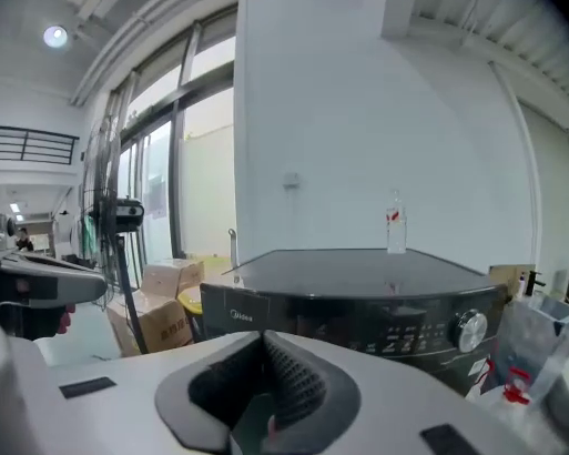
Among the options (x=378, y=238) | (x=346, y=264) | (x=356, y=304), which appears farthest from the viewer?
(x=378, y=238)

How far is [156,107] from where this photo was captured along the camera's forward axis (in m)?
1.669

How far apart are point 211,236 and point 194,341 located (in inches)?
38.92

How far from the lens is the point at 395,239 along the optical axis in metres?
0.547

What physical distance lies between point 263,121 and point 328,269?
1.152 meters

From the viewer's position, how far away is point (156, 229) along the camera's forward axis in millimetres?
1745

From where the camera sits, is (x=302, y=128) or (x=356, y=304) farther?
(x=302, y=128)

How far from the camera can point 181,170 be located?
66.22 inches

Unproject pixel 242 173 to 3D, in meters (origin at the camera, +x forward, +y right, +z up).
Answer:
(1.125, -0.288, 0.382)

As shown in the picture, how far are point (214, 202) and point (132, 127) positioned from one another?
213.0cm

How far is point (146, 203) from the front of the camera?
1.794 meters

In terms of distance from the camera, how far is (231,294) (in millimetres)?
287

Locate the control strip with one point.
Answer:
[372, 323]

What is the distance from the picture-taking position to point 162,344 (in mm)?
824

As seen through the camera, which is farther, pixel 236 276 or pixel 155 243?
pixel 155 243

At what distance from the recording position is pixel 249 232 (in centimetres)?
110.7

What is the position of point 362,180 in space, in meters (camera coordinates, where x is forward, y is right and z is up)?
(0.969, 0.468, 0.286)

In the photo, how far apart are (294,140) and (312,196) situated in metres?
0.402
